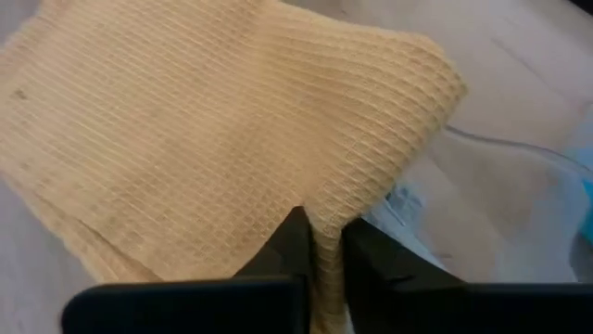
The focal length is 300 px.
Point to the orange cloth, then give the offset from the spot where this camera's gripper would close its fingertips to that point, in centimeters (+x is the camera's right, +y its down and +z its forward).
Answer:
(326, 215), offset (-0.2, -0.4, -1.7)

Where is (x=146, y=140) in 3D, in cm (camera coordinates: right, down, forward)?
(-7.1, -1.3, 14.0)

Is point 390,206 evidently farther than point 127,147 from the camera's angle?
Yes

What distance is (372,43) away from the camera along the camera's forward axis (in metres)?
0.101

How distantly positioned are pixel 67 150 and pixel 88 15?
0.073m

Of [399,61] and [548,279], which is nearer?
[399,61]

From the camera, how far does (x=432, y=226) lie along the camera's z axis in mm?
180

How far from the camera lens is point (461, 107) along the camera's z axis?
7.88 inches

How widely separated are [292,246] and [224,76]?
0.102m

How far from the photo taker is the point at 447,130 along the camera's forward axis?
19.7 centimetres

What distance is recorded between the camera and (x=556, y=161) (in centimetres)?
18.2

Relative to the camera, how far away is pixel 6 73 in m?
0.151

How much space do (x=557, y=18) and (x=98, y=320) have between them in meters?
0.299

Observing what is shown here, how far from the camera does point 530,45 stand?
0.680 feet

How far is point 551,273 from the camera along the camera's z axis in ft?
0.534

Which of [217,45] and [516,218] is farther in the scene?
[516,218]

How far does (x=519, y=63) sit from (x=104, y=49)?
0.257 m

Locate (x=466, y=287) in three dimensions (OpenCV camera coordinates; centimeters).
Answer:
(2.1, 1.5, 3.8)
